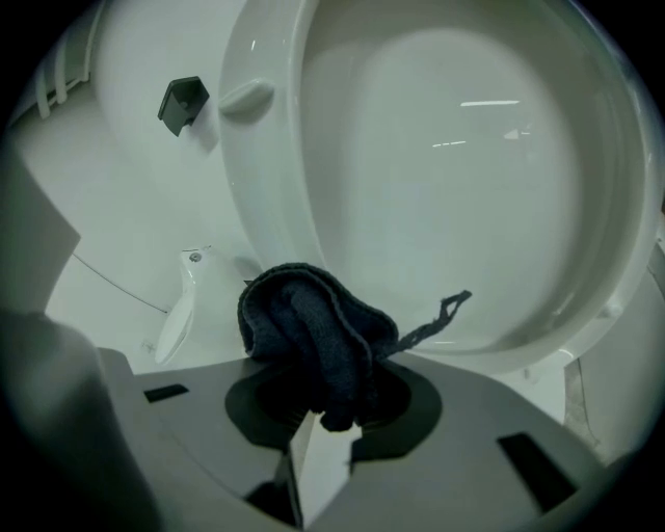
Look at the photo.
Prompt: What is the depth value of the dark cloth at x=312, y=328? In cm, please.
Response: about 8.0 cm

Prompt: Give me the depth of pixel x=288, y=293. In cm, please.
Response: about 8.8 cm

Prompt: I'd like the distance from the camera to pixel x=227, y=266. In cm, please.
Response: about 69.5 cm

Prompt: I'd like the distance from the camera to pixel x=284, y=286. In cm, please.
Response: about 9.0 cm

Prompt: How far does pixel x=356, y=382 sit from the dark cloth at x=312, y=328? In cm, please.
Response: about 3.9 cm

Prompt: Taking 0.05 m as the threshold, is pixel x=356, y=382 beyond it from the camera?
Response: yes

